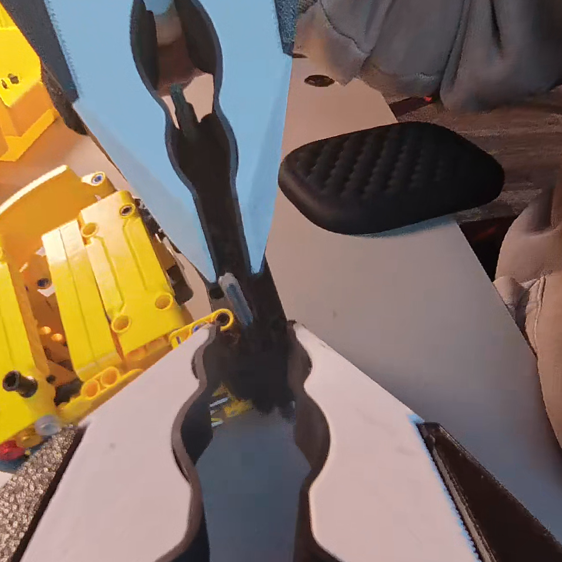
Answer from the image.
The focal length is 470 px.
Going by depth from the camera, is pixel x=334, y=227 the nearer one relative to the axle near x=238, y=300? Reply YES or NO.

NO

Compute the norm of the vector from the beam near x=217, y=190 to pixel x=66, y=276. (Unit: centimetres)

6.9 cm

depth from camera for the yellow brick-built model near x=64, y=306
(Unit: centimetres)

17.2 cm

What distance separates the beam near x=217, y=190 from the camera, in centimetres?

16.2 cm

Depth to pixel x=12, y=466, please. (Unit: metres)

0.149 m

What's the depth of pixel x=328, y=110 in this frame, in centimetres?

55.7 cm

